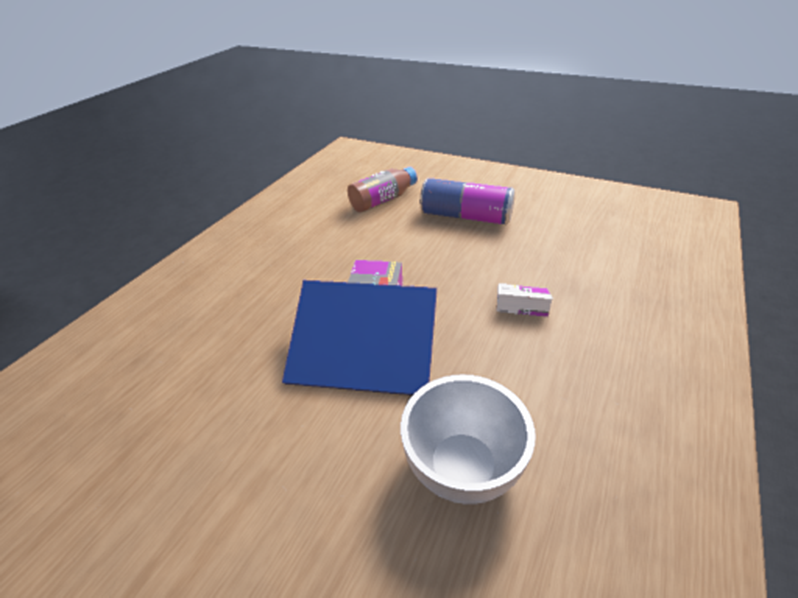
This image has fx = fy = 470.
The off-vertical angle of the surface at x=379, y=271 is 90°.
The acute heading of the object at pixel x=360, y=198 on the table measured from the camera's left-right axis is 38°.
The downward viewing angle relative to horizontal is 41°.
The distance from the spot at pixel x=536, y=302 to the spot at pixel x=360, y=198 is 32.1 centimetres.
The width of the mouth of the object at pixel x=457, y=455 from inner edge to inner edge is 9.4 centimetres.
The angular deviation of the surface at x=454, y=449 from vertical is 90°.
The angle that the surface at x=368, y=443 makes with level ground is 0°.
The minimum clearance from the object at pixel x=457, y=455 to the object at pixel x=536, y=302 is 15.1 centimetres.
